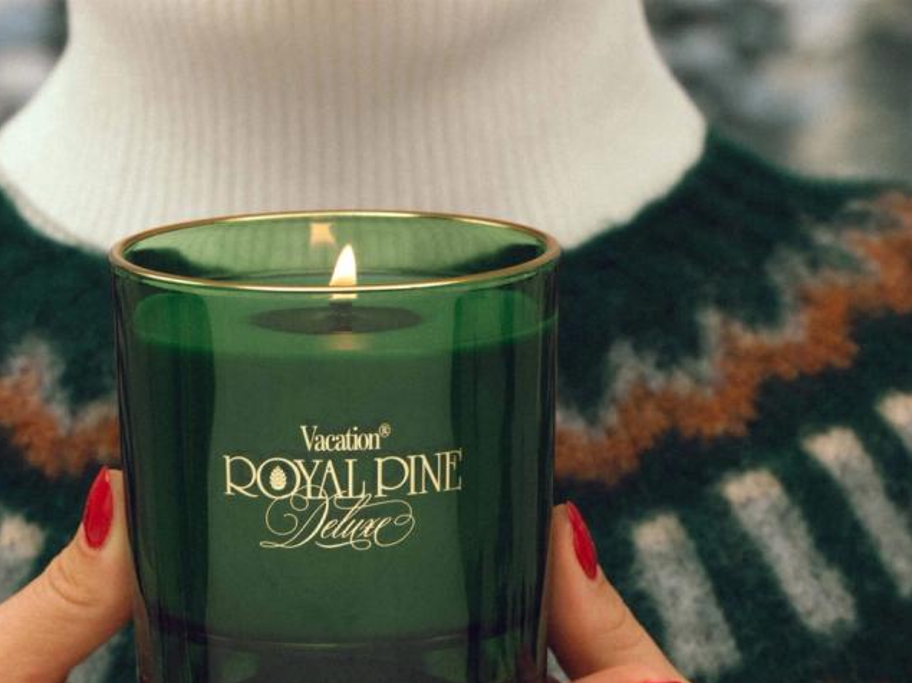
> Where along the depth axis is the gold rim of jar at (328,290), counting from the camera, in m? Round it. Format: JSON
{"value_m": 0.40}
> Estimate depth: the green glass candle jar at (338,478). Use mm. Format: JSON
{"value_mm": 398}
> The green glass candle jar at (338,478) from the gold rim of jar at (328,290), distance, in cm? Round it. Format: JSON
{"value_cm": 3}
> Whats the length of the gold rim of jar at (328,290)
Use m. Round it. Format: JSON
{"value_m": 0.08}
